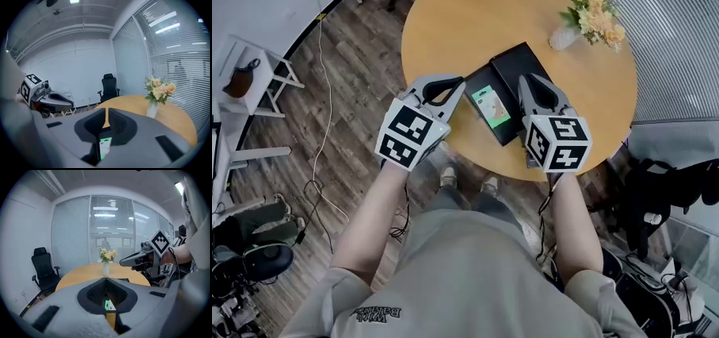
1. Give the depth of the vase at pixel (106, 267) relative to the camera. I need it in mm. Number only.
518
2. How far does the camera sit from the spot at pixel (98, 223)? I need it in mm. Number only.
907
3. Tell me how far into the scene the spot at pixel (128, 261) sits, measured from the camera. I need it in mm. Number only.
154
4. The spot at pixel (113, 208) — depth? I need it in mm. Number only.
843
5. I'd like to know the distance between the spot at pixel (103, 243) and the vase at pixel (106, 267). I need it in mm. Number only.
612
